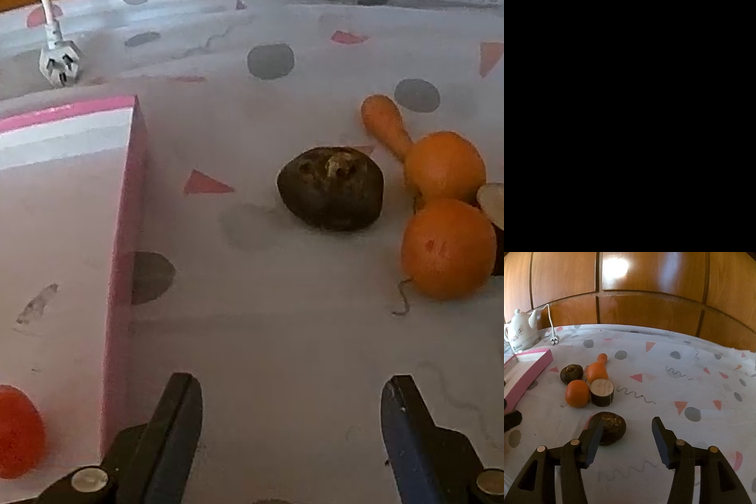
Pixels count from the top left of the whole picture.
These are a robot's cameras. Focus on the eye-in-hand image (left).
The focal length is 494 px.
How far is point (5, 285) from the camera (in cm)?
19.3
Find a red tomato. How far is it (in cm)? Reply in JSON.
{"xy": [1, 430], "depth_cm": 12.4}
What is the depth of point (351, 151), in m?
0.227
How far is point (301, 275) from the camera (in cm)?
20.3
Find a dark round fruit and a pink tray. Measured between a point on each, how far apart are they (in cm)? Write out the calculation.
Dark round fruit: at (329, 186), depth: about 21.3 cm
Pink tray: at (120, 259), depth: about 17.1 cm
Gap in the image plane: about 8.5 cm
Depth gap = 21.3 - 17.1 = 4.2 cm
Distance = sqrt(gap in the image plane^2 + depth gap^2) = sqrt(8.5^2 + 4.2^2) = 9.5 cm
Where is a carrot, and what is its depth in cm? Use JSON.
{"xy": [385, 116], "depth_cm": 27.0}
